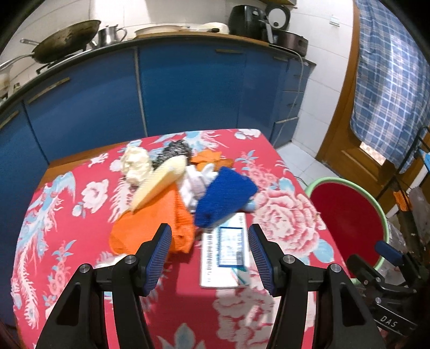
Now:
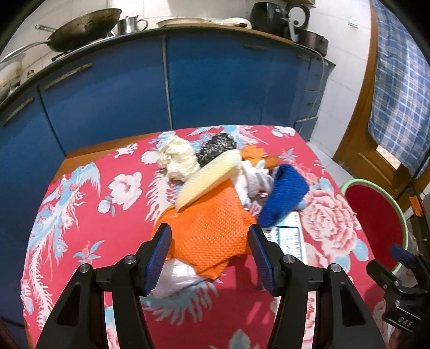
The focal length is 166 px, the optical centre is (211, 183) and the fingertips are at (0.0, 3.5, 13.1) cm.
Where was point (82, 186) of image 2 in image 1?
[61, 193]
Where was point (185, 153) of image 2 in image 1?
[139, 161]
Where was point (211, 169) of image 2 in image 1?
[156, 175]
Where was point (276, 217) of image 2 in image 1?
[210, 217]
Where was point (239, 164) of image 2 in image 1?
[179, 169]
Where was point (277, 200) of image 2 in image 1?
[208, 202]
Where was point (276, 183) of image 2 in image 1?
[209, 185]
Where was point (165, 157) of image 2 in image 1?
[125, 165]
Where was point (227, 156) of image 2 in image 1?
[169, 162]
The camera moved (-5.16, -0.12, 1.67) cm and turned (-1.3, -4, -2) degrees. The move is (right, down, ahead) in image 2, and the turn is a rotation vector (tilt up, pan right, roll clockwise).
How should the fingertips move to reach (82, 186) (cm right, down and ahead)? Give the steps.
Same point in image 1: (61, 193)
Lens distortion: too large to triangulate
Estimated depth ~ 22.9 cm
Right of the camera ~ -22.7 cm
Down from the camera ~ 0.6 cm
From the fingertips = (right, down, depth) - fingertips = (-22.7, 0.6, 22.9) - (0.0, 3.5, 13.1) = (-22.7, -2.9, 9.8) cm
Between the fingers? no
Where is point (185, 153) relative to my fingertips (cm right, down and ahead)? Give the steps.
Same point in image 1: (139, 161)
Lens distortion: too large to triangulate
Estimated depth ~ 20.8 cm
Right of the camera = (x - centre x) * depth / focal length = (185 - 211) * 20.8 / 166 = -3.3 cm
Down from the camera = (y - centre y) * depth / focal length = (153 - 183) * 20.8 / 166 = -3.8 cm
From the fingertips = (right, down, depth) - fingertips = (-3.3, -3.8, 20.8) - (0.0, 3.5, 13.1) = (-3.3, -7.3, 7.7) cm
Between the fingers? no
